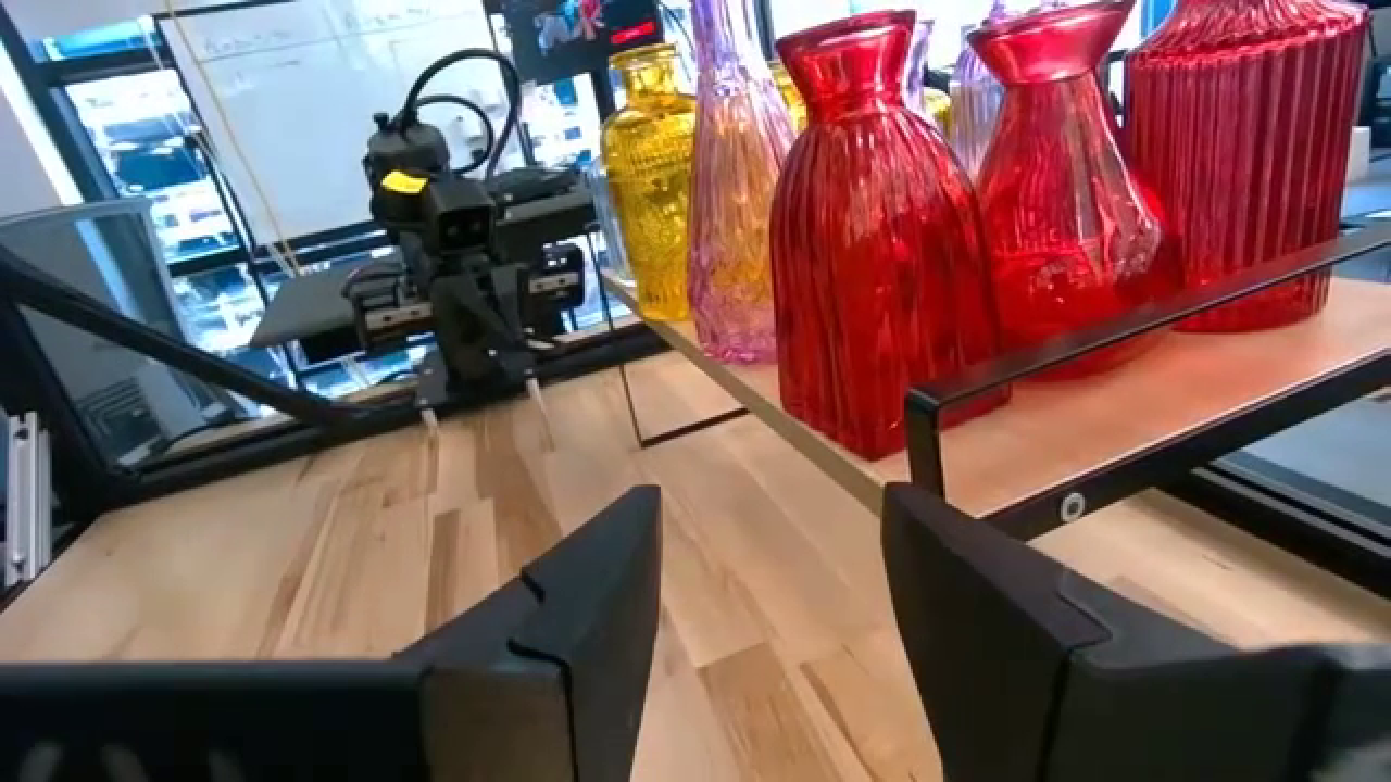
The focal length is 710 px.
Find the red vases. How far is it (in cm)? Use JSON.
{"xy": [872, 240], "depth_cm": 18.1}
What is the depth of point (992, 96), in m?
0.204
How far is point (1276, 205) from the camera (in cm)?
20.5
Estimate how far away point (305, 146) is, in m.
2.988
